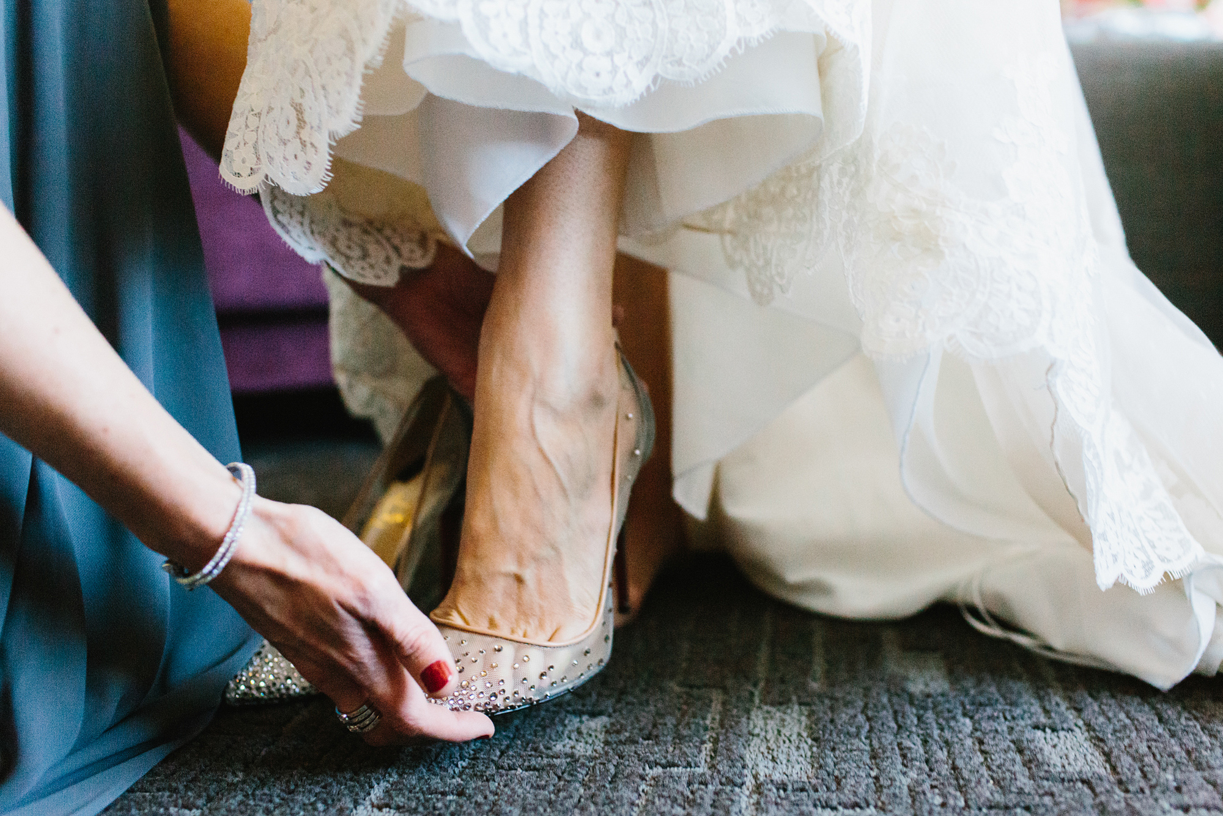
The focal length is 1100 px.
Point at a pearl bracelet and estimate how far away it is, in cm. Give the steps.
Location: (226, 541)
Edge pixels: (189, 588), (253, 470)
Apparent span = sqrt((253 - 189)**2 + (588 - 470)**2) = 134 px
Actual span ~ 5.9 cm
Depth = focal length * actual span / apparent span = 1100 * 5.9 / 134 = 48.4 cm
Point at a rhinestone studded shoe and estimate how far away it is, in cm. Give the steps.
Location: (583, 654)
Edge pixels: (495, 713), (652, 407)
Apparent span = sqrt((652 - 495)**2 + (713 - 407)**2) = 344 px
Actual span ~ 17.6 cm
Depth = focal length * actual span / apparent span = 1100 * 17.6 / 344 = 56.3 cm
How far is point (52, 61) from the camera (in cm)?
55.7
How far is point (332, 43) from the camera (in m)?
0.495
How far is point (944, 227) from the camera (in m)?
0.538
